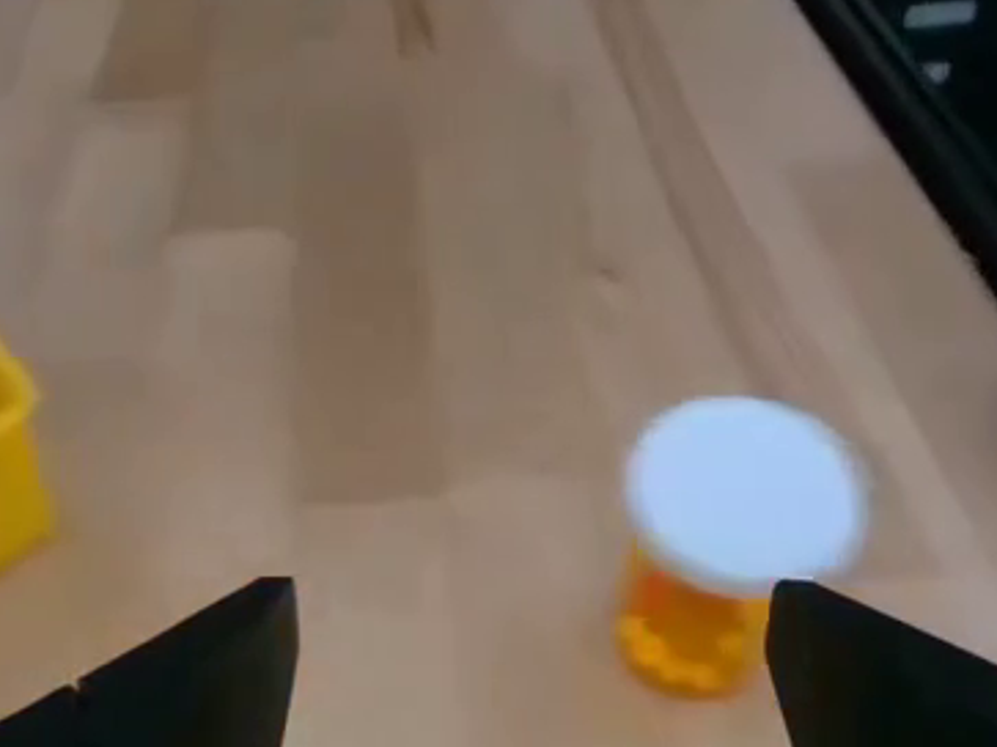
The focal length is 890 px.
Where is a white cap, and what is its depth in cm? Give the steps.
Pixel: (742, 473)
Edge pixels: (627, 497), (866, 497)
Size in the image = 866 - 627 = 239 px
Real size ≈ 4.4 cm
Depth = focal length * real size / size in the image = 890 * 4.4 / 239 = 16.4 cm
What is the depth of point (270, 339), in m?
0.301
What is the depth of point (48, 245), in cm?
34.0
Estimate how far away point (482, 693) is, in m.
0.220
